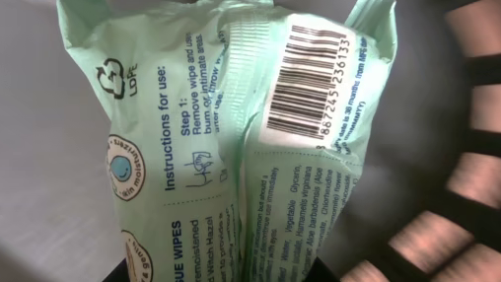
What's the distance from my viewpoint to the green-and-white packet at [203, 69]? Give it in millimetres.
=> 61
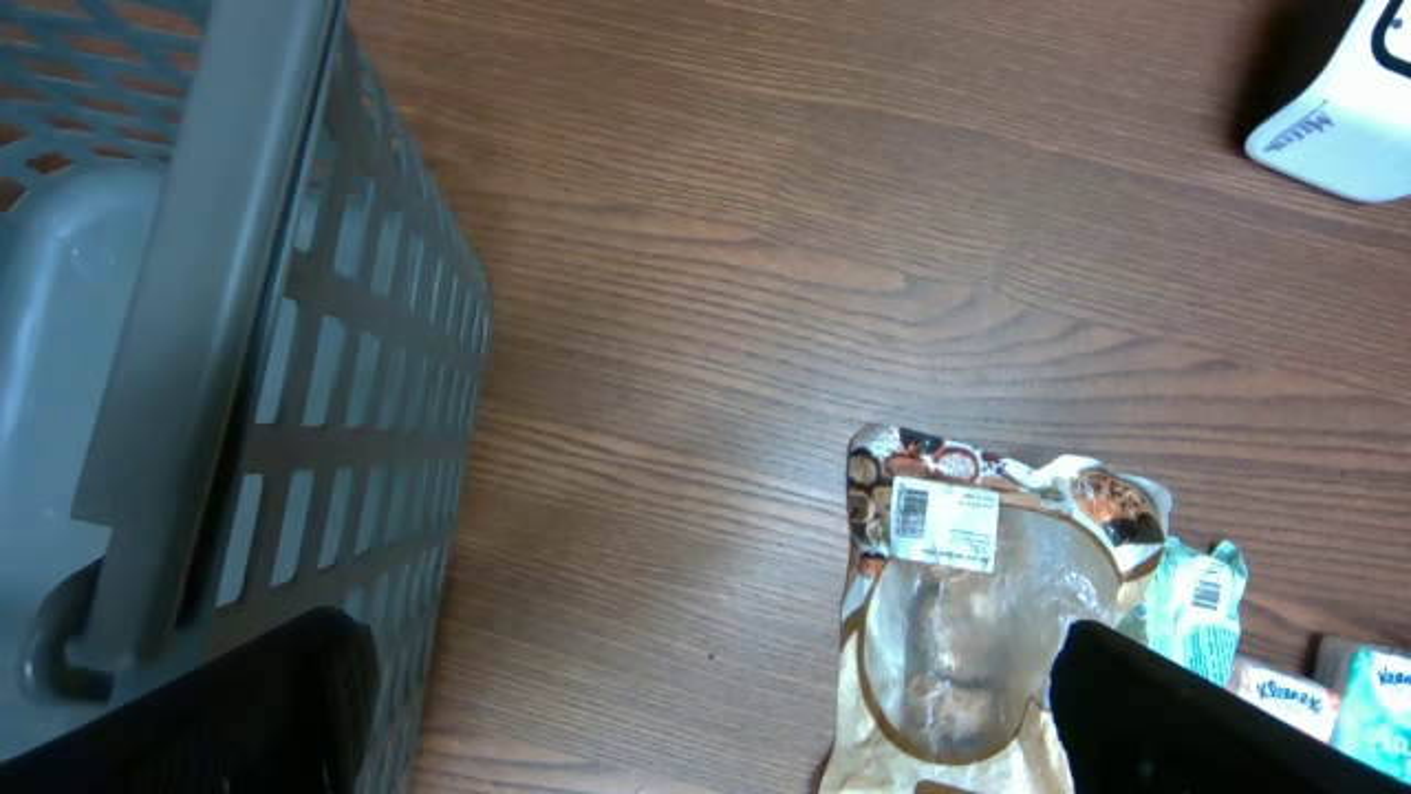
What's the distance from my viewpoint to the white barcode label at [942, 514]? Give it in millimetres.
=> 341
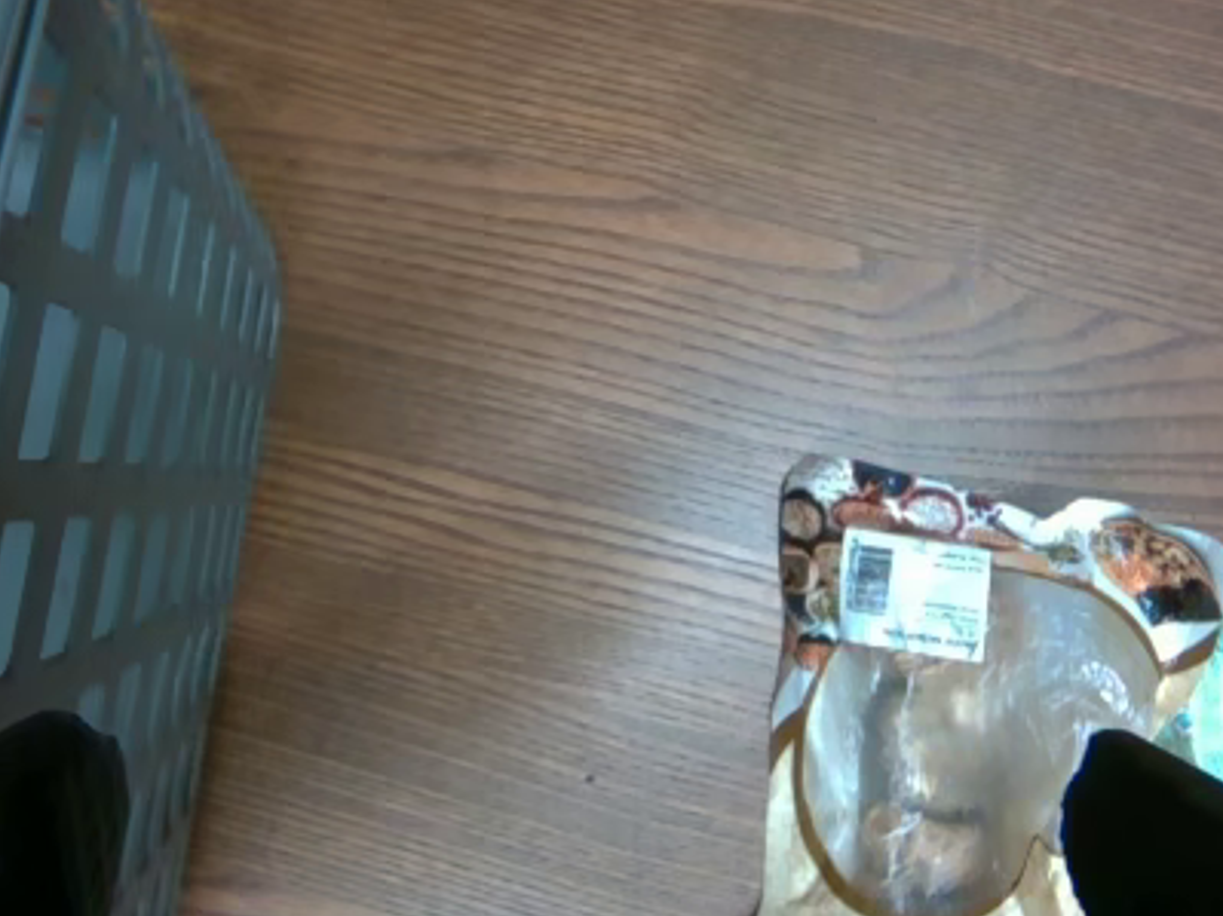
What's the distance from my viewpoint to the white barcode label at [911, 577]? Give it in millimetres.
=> 340
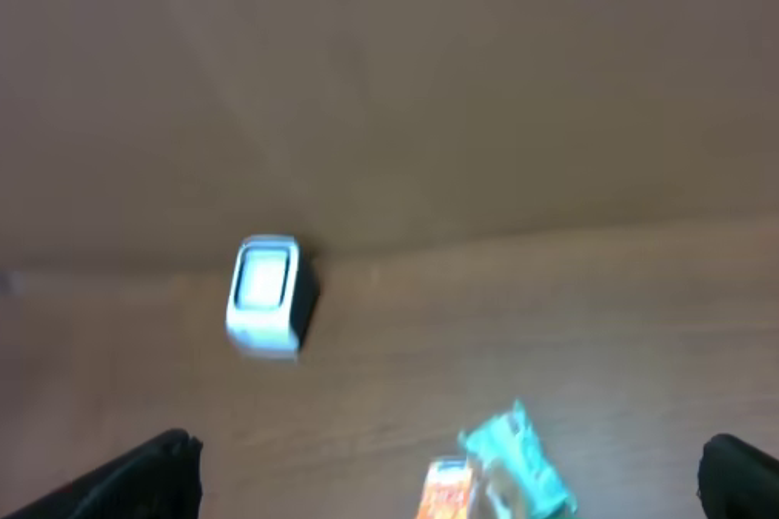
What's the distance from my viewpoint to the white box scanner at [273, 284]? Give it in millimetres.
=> 612
